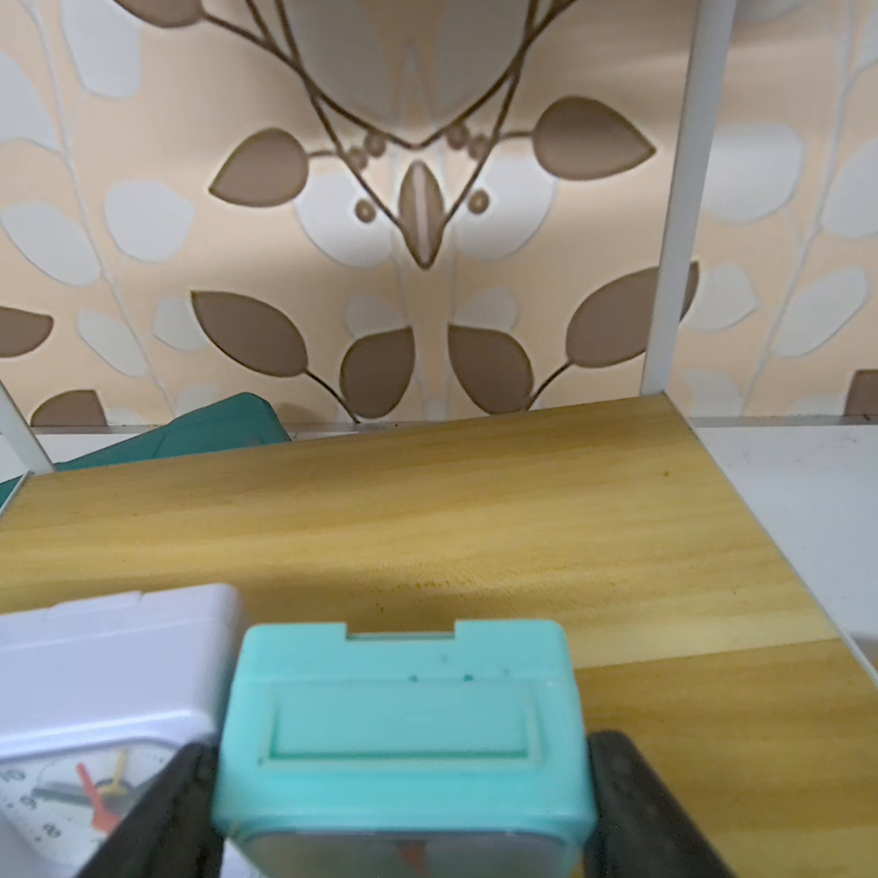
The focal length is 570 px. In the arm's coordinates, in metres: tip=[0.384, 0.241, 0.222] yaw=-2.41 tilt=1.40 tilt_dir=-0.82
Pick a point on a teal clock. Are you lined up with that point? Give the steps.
Teal clock: at (402, 687)
Going straight down, the gripper lands at: (396, 778)
Error right in the picture ≈ 0.003 m
Error up in the picture ≈ 0.008 m
Picture right, in the arm's axes = (cos(yaw), sin(yaw)) = (cos(-2.41), sin(-2.41)) = (-0.744, -0.668)
Picture up, in the arm's axes = (-sin(yaw), cos(yaw)) = (0.668, -0.744)
Move = error right × picture right + error up × picture up = 0.003 × (-0.744, -0.668) + 0.008 × (0.668, -0.744) = (0.003, -0.008) m
Goal = tip + move = (0.384, 0.241) + (0.003, -0.008) = (0.387, 0.233) m
Distance to move = √(0.003² + (-0.008)²) = 0.009 m
Lined up (within 0.02 m)? 0.009 < 0.02, so yes
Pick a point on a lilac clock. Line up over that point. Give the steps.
Lilac clock: at (85, 687)
Going straight down, the gripper lands at: (396, 778)
Error right in the picture ≈ -0.055 m
Error up in the picture ≈ 0.013 m
Picture right, in the arm's axes = (cos(yaw), sin(yaw)) = (cos(-2.41), sin(-2.41)) = (-0.744, -0.668)
Picture up, in the arm's axes = (-sin(yaw), cos(yaw)) = (0.668, -0.744)
Move = error right × picture right + error up × picture up = -0.055 × (-0.744, -0.668) + 0.013 × (0.668, -0.744) = (0.050, 0.027) m
Goal = tip + move = (0.384, 0.241) + (0.050, 0.027) = (0.434, 0.268) m
Distance to move = √(0.050² + 0.027²) = 0.057 m
Lined up before the move (within 0.02 m)? 0.057 ≥ 0.02, so no
